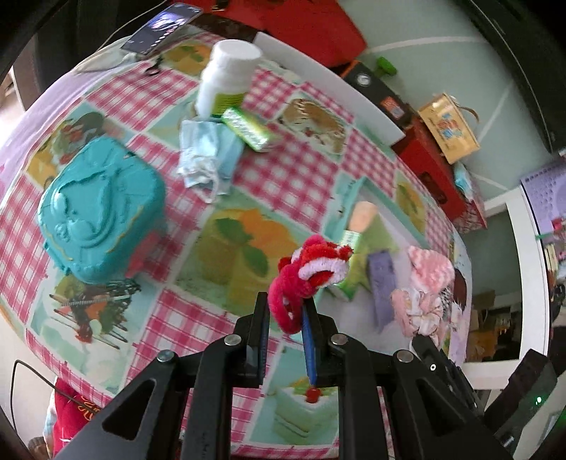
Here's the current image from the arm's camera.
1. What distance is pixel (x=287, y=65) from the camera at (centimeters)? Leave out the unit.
35.2
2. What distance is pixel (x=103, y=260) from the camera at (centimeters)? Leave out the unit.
8.5
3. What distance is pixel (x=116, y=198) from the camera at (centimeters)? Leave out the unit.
9.3
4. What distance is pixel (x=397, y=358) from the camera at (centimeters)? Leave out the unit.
6.4
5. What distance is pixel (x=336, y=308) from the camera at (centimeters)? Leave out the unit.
23.3
